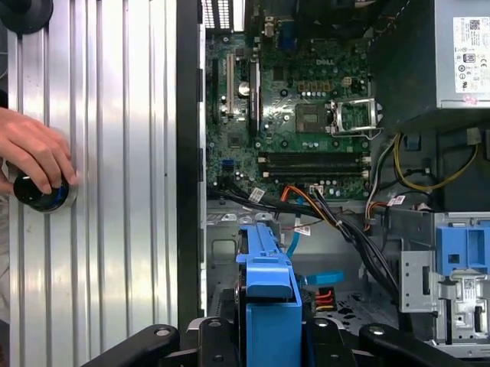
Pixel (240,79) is 2.0 cm above the table.
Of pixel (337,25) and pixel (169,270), pixel (337,25) is higher.
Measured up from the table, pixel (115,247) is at 0.0 cm.
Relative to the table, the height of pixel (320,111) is 1.7 cm.
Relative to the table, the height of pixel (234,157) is 1.8 cm.
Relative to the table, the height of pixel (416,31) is 12.2 cm.
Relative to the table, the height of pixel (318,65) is 1.5 cm.
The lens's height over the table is 45.7 cm.
